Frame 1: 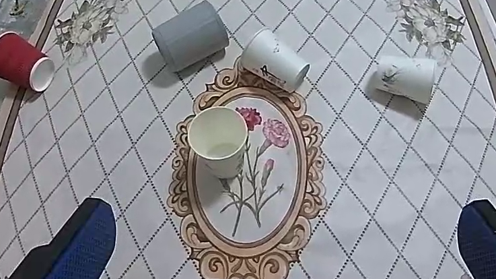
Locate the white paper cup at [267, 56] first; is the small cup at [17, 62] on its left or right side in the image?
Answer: left
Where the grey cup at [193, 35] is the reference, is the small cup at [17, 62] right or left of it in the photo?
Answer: left
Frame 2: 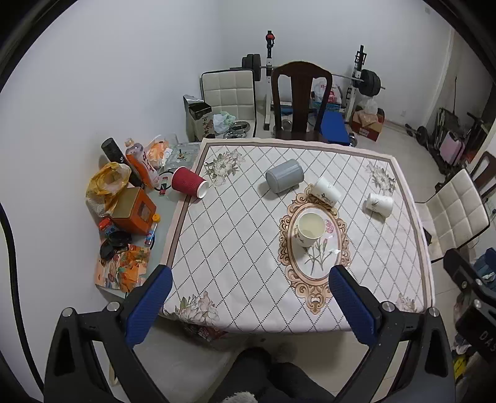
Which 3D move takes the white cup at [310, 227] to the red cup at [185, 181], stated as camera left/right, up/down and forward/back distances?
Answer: 361 millimeters left, 137 millimeters up, 125 millimeters forward
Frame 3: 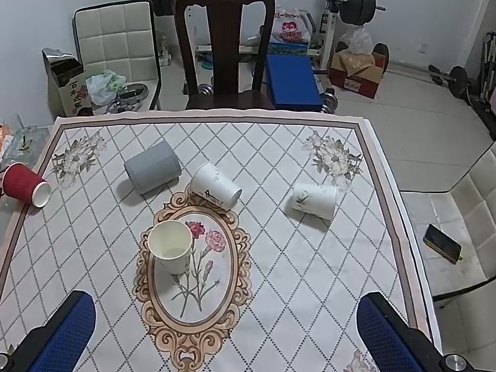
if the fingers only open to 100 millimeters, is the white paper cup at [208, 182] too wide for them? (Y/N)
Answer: N
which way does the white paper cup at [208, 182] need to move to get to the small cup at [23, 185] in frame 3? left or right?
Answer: left
